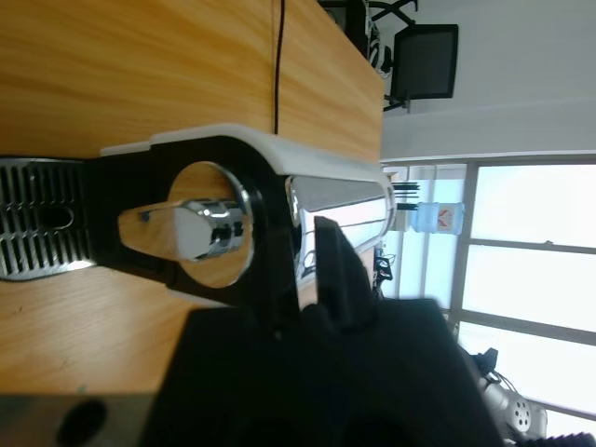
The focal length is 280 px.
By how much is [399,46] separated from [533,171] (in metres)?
1.35

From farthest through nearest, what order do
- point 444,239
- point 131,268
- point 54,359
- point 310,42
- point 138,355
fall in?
point 444,239
point 310,42
point 138,355
point 54,359
point 131,268

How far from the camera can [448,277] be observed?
2.38m

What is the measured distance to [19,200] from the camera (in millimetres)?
183

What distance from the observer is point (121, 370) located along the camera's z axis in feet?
0.92

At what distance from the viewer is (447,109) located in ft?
6.81

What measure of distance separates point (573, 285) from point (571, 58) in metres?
1.57

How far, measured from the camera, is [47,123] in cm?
21.1

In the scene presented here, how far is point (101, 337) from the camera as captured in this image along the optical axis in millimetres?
262

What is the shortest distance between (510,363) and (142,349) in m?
2.84

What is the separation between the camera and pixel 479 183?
2208mm

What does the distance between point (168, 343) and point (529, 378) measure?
9.503 ft

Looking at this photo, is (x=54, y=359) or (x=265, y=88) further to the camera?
(x=265, y=88)

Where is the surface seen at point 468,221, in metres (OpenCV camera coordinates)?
(1.349, -0.166, 2.264)

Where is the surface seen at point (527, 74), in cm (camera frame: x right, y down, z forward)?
(151.1, -113.3, 182.8)

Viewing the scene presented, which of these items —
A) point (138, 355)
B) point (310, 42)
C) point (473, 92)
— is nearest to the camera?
point (138, 355)

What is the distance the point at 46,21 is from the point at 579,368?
3151 mm

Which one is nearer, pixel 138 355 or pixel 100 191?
pixel 100 191

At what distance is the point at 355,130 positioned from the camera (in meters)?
0.81

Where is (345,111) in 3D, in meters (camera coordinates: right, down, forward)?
(0.111, -0.345, 0.732)

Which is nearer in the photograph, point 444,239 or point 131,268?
point 131,268

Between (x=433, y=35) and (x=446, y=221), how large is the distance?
4.001 ft

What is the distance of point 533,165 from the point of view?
203.6 cm
